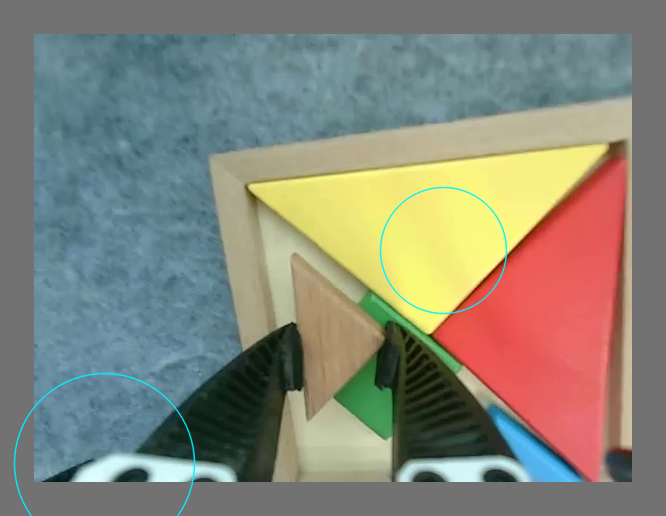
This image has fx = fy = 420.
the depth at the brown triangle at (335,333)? roughly 11.5 cm
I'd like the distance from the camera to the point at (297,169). roughly 11.9 cm
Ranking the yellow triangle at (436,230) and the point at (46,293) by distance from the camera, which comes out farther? the point at (46,293)
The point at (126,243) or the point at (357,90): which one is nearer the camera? the point at (357,90)
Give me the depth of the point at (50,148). roughly 13.7 cm
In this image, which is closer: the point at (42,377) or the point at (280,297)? the point at (280,297)
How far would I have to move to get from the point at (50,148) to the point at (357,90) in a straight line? roughly 10.2 cm
